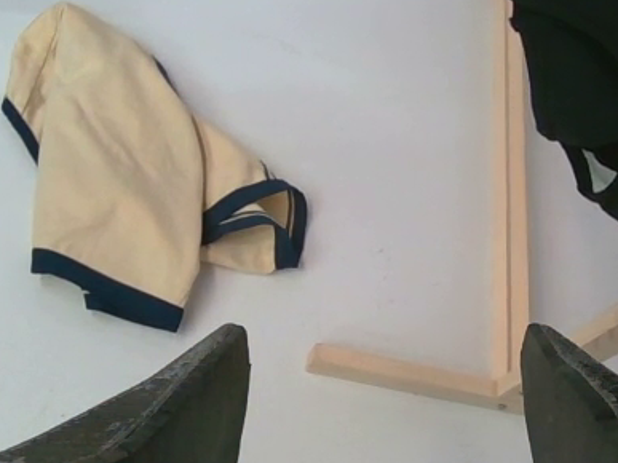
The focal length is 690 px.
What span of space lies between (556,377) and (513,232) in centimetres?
41.4

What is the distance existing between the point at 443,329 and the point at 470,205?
113 millimetres

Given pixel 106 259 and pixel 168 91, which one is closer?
pixel 106 259

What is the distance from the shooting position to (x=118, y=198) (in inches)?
17.49

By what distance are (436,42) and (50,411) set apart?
0.43 metres

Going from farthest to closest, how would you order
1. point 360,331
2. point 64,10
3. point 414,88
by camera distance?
point 414,88 → point 64,10 → point 360,331

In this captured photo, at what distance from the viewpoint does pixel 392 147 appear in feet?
1.79

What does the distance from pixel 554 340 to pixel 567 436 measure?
0.82 inches

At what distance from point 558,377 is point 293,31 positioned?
50.5 centimetres

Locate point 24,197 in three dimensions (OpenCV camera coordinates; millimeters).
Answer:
(-176, -21, 456)

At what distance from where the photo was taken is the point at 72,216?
43.7 cm

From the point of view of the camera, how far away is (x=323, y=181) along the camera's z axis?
51.4 cm

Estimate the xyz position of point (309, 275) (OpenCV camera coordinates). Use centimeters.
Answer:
(0.1, 3.0, 47.3)

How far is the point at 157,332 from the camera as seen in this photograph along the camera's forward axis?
43.0 centimetres

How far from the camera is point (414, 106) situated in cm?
57.2

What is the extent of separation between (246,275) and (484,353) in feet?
0.57

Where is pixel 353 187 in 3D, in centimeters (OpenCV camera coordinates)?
(3.5, -3.2, 51.7)

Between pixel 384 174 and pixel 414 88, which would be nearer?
pixel 384 174

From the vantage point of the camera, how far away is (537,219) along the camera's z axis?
54.7 centimetres

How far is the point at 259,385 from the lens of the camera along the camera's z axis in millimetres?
428

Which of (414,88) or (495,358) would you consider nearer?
(495,358)

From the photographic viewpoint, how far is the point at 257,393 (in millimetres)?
426

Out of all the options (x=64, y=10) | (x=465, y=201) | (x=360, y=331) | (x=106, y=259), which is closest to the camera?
(x=106, y=259)
